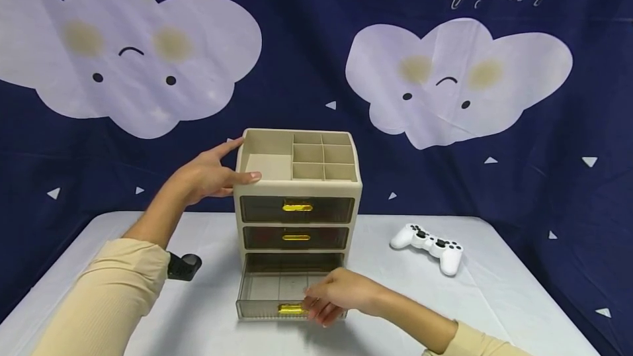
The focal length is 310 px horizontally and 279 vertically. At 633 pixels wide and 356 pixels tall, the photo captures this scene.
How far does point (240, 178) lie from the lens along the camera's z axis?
1.526ft

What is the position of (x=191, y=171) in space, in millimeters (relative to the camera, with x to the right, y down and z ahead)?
(-162, -8, 406)

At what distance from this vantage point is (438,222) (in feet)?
2.787

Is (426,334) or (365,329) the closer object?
(426,334)

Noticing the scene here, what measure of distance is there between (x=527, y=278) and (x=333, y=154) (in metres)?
0.532

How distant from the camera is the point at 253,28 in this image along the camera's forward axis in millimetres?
563

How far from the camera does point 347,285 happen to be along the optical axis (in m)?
0.422

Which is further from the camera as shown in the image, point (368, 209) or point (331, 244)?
point (368, 209)

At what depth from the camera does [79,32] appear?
53.5 centimetres

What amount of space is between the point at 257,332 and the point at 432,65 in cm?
62.2

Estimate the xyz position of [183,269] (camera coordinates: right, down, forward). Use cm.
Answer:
(-15.4, 11.8, 35.8)

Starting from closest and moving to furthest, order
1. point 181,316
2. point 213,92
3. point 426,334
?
point 426,334
point 181,316
point 213,92

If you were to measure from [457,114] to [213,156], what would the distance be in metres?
0.505

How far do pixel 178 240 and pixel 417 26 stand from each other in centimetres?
67.5

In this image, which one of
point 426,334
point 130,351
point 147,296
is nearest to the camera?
point 147,296

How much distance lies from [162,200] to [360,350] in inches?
16.14

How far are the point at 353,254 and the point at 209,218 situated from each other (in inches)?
14.06

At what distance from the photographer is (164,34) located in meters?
0.544

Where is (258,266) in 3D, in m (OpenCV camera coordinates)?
(-0.116, 0.197, 0.618)

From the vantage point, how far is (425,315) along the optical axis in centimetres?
36.6

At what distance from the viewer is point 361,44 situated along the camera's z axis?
588 mm

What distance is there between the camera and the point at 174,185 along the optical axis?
14.77 inches

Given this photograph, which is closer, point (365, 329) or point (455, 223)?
point (365, 329)
